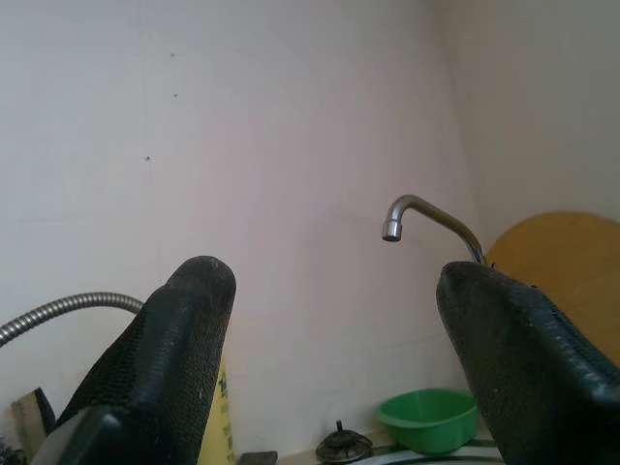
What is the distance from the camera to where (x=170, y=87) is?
2.011 ft

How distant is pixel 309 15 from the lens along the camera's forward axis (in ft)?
2.62

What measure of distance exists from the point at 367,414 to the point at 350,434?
5.8 cm

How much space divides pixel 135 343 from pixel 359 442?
1.823 ft

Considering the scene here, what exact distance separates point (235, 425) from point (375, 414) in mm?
212

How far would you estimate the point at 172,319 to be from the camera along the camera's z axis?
2.65 inches

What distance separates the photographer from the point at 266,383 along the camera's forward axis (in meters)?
0.56

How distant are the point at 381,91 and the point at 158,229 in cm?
52.4

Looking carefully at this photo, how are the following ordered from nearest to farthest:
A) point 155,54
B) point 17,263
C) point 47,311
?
point 47,311 < point 17,263 < point 155,54

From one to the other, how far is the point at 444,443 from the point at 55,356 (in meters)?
0.49

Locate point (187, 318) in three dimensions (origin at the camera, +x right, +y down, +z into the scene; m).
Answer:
(-0.022, 0.015, 0.069)

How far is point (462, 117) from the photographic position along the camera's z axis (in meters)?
0.82

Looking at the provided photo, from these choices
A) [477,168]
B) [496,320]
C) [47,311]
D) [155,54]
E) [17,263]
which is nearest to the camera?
[496,320]

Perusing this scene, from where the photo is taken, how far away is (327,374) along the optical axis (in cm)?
59.4

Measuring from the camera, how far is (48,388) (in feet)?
1.51

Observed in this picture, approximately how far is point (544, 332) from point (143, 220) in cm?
55.9

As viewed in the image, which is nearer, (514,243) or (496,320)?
(496,320)

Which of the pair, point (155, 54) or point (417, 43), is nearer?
point (155, 54)

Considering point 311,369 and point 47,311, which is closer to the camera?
point 47,311

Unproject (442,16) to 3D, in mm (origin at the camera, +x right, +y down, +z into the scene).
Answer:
(279, -466, 852)

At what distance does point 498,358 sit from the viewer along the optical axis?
7.3 cm

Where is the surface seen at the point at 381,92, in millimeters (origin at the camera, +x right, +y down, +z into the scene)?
(139, -286, 811)

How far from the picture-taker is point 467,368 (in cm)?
8.7
